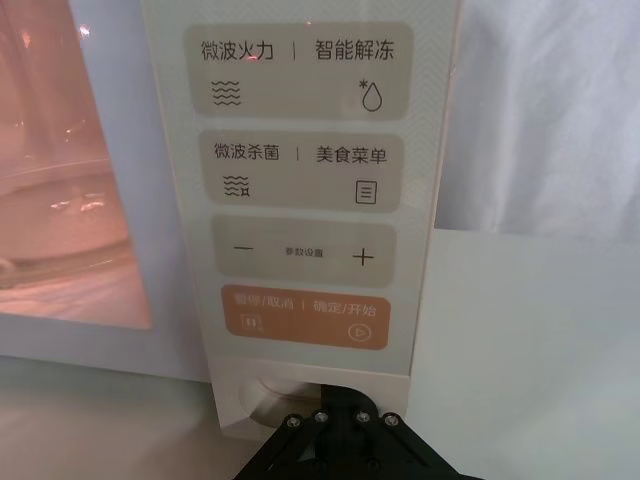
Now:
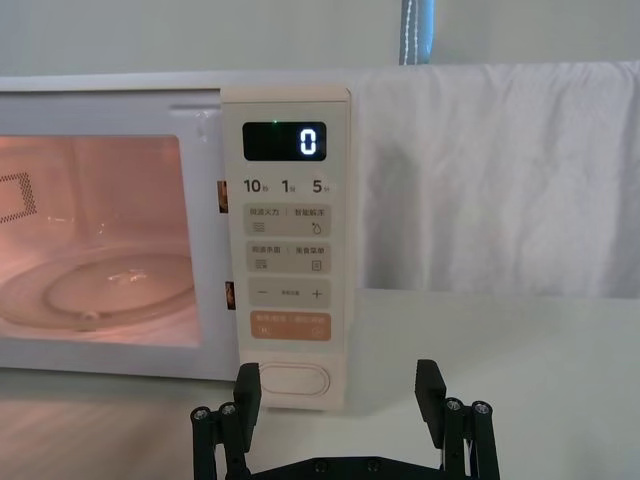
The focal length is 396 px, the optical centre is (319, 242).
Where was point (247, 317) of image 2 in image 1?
[216, 296]
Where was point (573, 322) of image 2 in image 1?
out of view
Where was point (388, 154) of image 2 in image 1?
[464, 29]
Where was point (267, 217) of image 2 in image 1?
[245, 66]
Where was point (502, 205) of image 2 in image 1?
[632, 110]
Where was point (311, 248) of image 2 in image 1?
[355, 149]
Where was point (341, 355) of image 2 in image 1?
[405, 375]
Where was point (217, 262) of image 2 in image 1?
[142, 181]
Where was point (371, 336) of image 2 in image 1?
[434, 303]
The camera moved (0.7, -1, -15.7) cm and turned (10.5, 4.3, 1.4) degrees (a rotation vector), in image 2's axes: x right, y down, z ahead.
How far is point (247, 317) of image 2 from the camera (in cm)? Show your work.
Match in image 1: (216, 296)
Lens distortion: small
Corrected for the turn = (216, 296) rotated by (-10.5, -4.3, -1.4) degrees = (180, 378)
Disparity in x = 180 - 247 = -67 px
Pixels from centre = 180 - 319 = -139 px
Depth = (focal length * move right - pixels from centre * move ahead) / disparity = (396 * 0.7 - (-139) * (-15.7)) / (-67) = (277.2 - 2182.3) / (-67) = -1905.1 / (-67) = 28.4 cm
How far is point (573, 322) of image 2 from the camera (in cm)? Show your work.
Match in image 1: out of view, so can't triangulate
Depth ~ 46.3 cm
